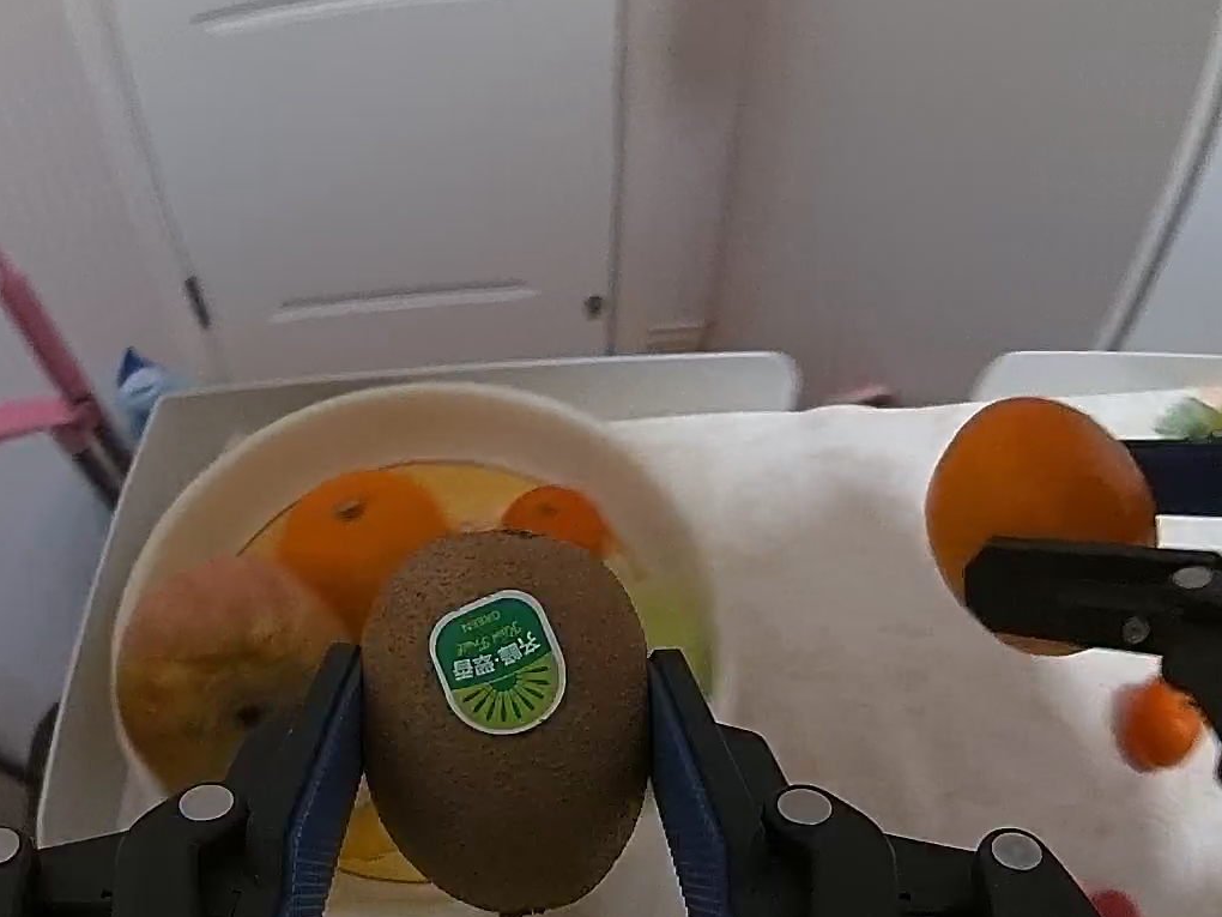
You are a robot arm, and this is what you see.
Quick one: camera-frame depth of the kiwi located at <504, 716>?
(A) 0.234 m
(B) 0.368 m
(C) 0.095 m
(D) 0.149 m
(C) 0.095 m
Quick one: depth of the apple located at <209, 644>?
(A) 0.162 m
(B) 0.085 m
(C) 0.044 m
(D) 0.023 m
(A) 0.162 m
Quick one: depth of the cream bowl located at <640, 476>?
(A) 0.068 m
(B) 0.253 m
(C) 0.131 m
(B) 0.253 m
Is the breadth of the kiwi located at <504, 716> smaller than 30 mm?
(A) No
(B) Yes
(A) No
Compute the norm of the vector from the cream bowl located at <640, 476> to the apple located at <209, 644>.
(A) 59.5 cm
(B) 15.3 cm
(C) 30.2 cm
(B) 15.3 cm
